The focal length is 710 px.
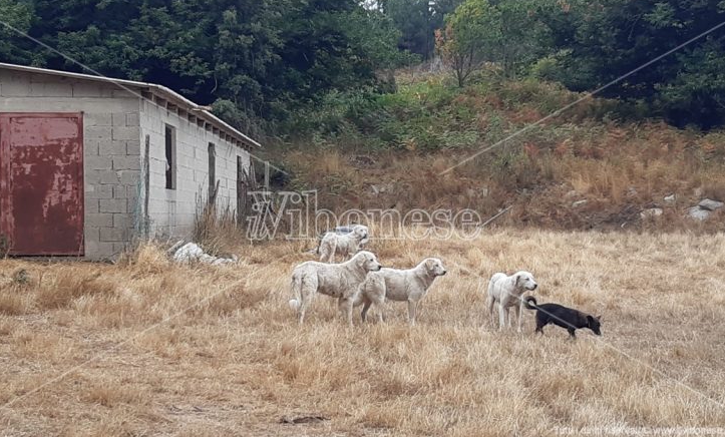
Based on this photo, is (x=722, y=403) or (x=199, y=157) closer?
(x=722, y=403)

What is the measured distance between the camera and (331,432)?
539 cm

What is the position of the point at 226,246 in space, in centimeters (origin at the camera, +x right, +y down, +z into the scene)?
(-322, 65, 1684)

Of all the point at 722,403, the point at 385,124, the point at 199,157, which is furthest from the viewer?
the point at 385,124

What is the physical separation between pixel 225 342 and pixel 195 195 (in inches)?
410

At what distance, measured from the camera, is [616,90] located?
29730mm

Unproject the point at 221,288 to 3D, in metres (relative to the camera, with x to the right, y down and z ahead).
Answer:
(-2.23, 1.10, 11.27)

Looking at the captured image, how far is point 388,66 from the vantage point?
106ft

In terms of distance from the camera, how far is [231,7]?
26625 mm

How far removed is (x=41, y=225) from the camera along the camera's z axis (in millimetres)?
13410

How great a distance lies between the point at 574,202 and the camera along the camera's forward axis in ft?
79.1

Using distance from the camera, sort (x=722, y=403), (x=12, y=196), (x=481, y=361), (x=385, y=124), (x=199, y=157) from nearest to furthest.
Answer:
(x=722, y=403) < (x=481, y=361) < (x=12, y=196) < (x=199, y=157) < (x=385, y=124)

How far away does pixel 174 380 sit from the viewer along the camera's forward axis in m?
6.60

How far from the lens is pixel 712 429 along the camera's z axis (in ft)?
17.6

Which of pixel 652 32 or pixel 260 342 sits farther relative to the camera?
pixel 652 32

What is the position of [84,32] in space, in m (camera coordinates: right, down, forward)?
(-10.38, -6.95, 26.72)

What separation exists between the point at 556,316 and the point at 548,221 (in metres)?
15.1

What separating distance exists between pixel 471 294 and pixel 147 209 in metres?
6.63

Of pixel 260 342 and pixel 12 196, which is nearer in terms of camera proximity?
pixel 260 342

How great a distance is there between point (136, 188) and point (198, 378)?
777 cm

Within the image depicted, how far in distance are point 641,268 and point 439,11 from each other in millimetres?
46662

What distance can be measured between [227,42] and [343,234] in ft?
41.6

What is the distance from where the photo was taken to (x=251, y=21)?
27.0 metres
